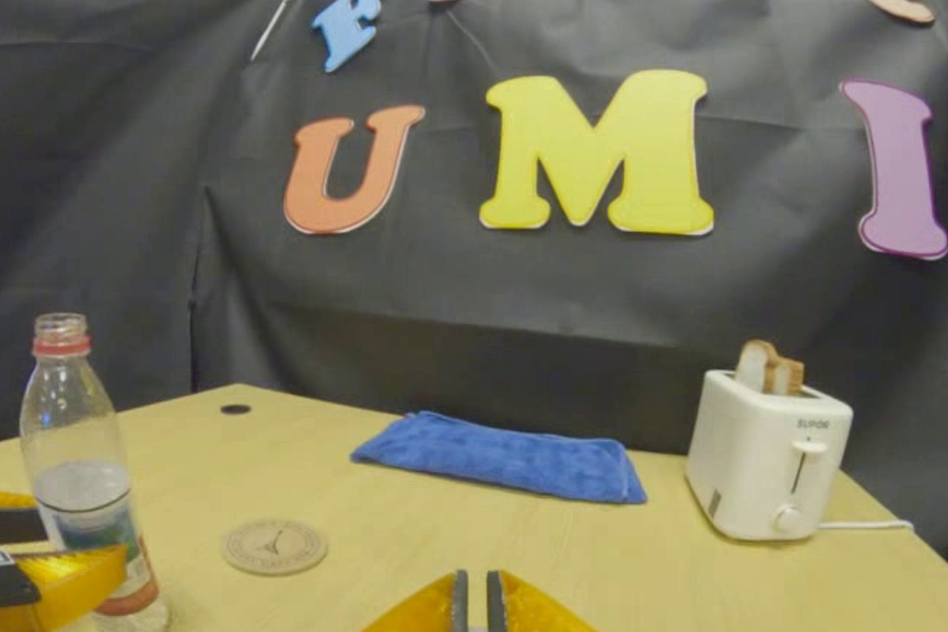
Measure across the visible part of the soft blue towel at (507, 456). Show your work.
True size ~ 35.3 cm
Edges: (377, 436), (636, 476)
Size in pixels = sqrt((636 - 377)**2 + (476 - 436)**2) = 262 px
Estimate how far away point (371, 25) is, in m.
0.812
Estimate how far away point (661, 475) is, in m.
0.586
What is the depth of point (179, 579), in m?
0.272
